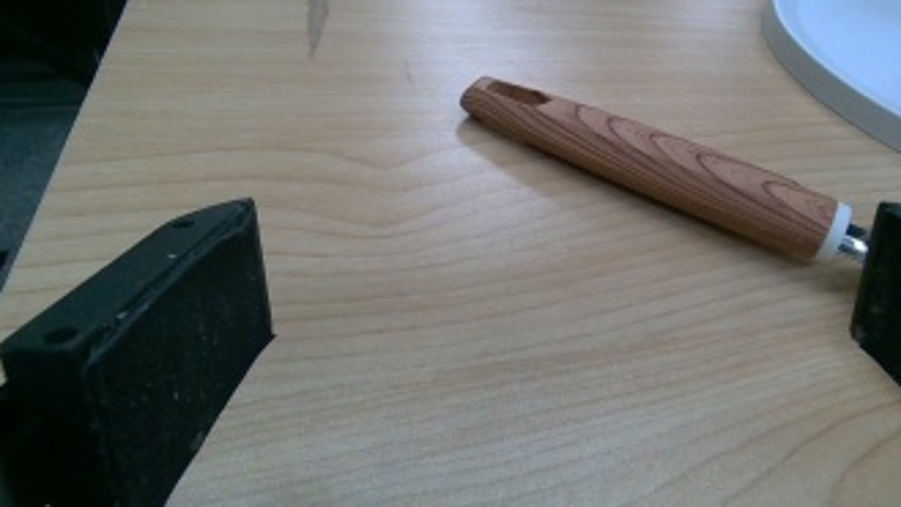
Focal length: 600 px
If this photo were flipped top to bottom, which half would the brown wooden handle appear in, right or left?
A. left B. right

B

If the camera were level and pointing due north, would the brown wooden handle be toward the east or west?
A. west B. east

B

